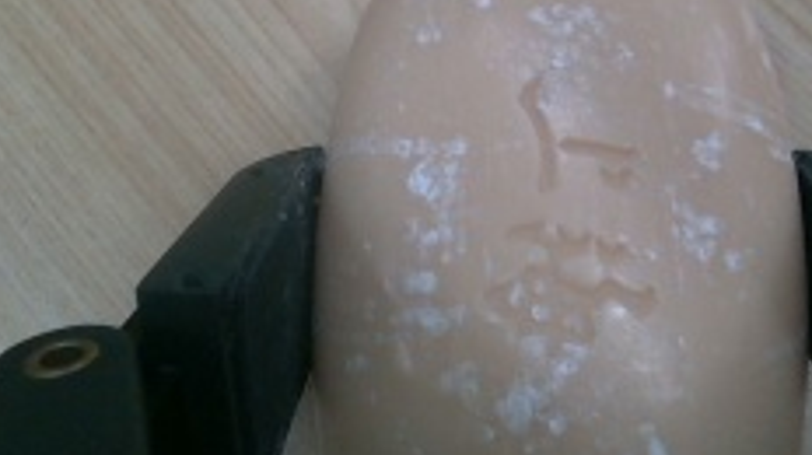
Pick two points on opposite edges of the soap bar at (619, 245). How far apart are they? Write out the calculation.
Real size ≈ 4.9 cm
Edge pixels: (320, 245), (799, 245)
Apparent size = 799 − 320 = 479 px
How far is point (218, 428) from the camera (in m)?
0.065
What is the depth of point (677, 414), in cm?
6.7
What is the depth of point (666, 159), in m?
0.074
